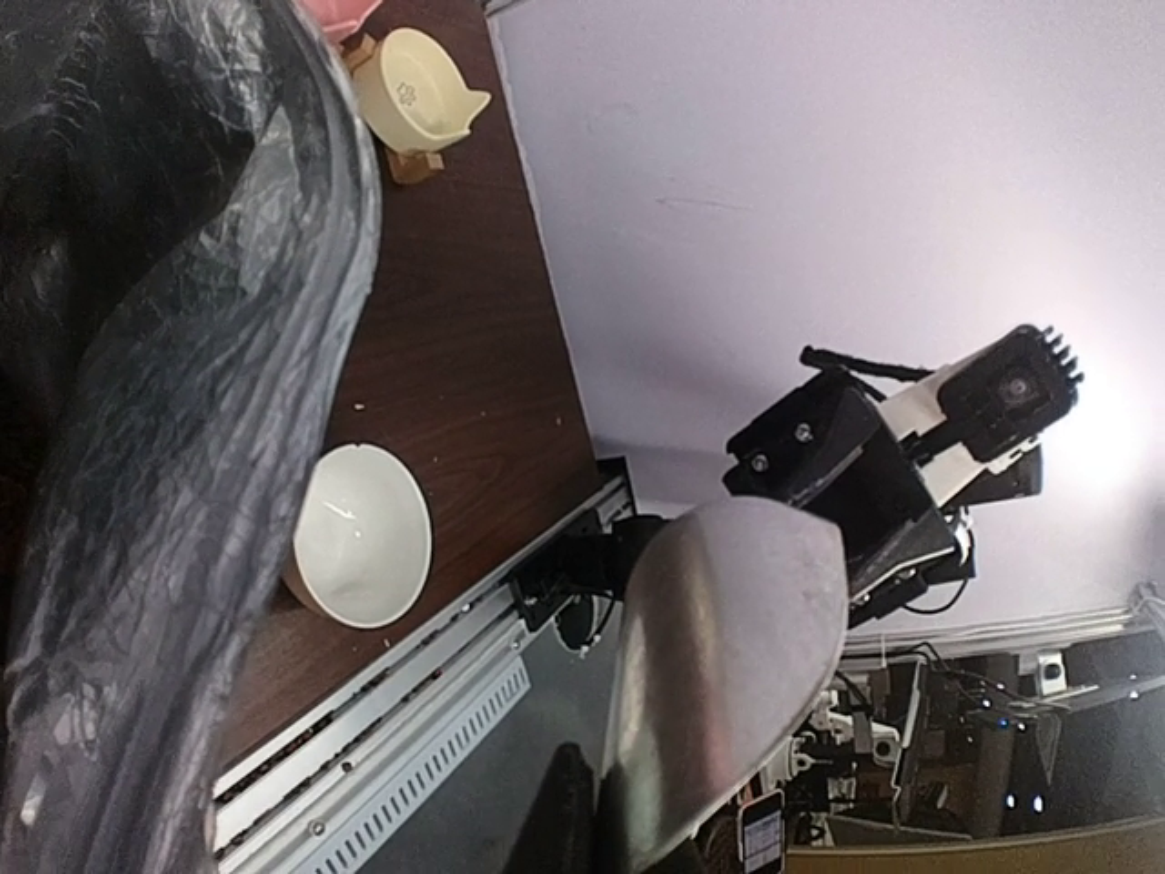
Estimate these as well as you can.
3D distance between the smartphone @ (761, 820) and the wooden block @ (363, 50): 0.983 metres
